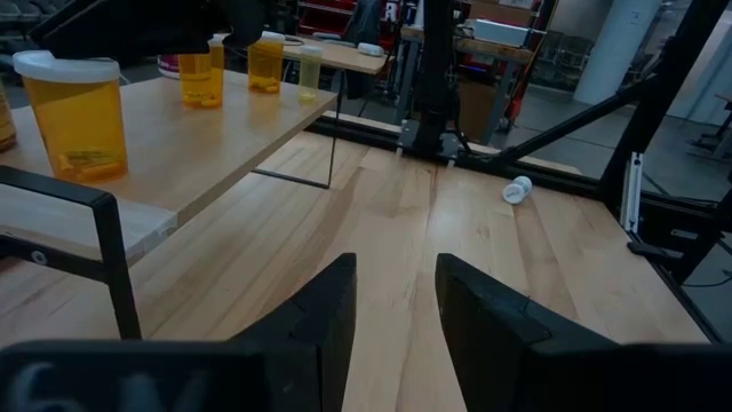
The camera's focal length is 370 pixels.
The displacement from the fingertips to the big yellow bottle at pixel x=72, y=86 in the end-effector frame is 164 mm left, 51 mm up and 103 mm forward.
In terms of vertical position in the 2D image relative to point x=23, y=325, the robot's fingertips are further up.
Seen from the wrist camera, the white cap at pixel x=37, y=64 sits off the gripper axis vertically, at 61 mm up.
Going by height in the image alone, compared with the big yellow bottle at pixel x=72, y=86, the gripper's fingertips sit lower.
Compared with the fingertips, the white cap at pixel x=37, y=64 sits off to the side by 175 mm left.
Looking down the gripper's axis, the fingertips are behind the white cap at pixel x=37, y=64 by 99 mm.
